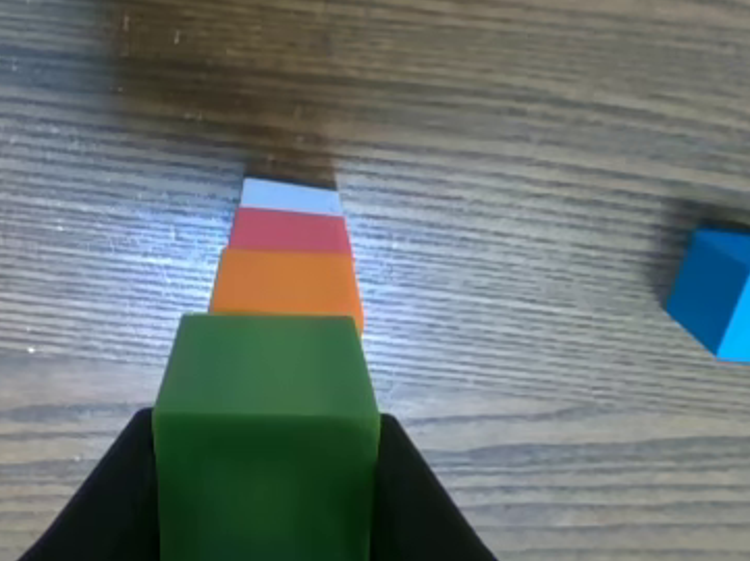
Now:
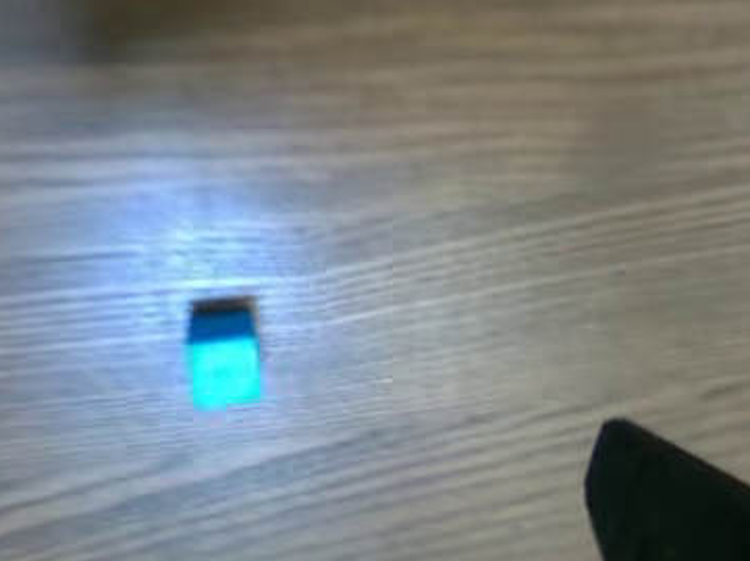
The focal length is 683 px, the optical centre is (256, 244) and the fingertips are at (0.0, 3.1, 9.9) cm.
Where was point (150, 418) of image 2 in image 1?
[573, 350]
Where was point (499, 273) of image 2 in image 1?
out of view
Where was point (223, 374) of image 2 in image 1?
out of view
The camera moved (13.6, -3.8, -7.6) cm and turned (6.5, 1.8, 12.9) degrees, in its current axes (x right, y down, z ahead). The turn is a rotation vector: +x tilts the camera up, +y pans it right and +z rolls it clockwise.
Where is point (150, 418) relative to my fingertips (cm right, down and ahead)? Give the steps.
Same point in image 1: (573, 350)
Lens distortion: small
With the camera's turn undone = (573, 350) rotated by (-6.5, -1.8, -12.9) degrees = (577, 356)
Shift in x = 577 - 150 = 427 px
Pixels from centre = 577 - 256 = 321 px
Depth = (focal length * move right - pixels from centre * move ahead) / shift = (683 * 13.6 - 321 * (-7.6)) / 427 = (9288.8 - (-2439.6)) / 427 = 11728.4 / 427 = 27.5 cm
Right of the camera = (x - centre x) * depth / focal length = (150 - 256) * 27.5 / 683 = -4.3 cm
Down from the camera = (y - centre y) * depth / focal length = (418 - 244) * 27.5 / 683 = 7.0 cm
From the fingertips = (right, down, depth) - fingertips = (-4.3, 7.0, 27.5) - (0.0, 3.1, 9.9) = (-4.3, 3.9, 17.6) cm
Between the fingers? no
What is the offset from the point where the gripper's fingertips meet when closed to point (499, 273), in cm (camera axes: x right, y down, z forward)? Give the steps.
Same point in image 1: out of view, so can't triangulate
Depth by eye ≈ 27.0 cm
Right of the camera = (x - centre x) * depth / focal length = (499 - 256) * 27.0 / 683 = 9.6 cm
Down from the camera = (y - centre y) * depth / focal length = (273 - 244) * 27.0 / 683 = 1.1 cm
From the fingertips = (right, down, depth) - fingertips = (9.6, 1.1, 27.0) - (0.0, 3.1, 9.9) = (9.6, -2.0, 17.1) cm
Between the fingers? no
